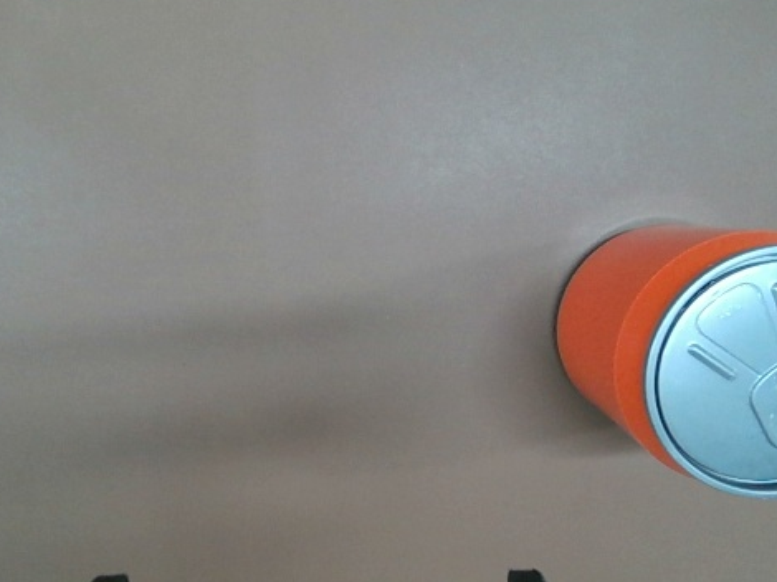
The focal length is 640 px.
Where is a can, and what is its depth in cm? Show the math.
Location: (731, 346)
Edge pixels: (715, 487), (731, 229)
Size in pixels = √((731 - 715)² + (487 - 229)²) = 258 px
True size ≈ 17.1 cm
Depth = focal length × true size / size in pixels = 640 × 17.1 / 258 = 42.4 cm
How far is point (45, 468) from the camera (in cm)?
67.2
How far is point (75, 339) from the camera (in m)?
0.641
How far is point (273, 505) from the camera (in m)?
0.665
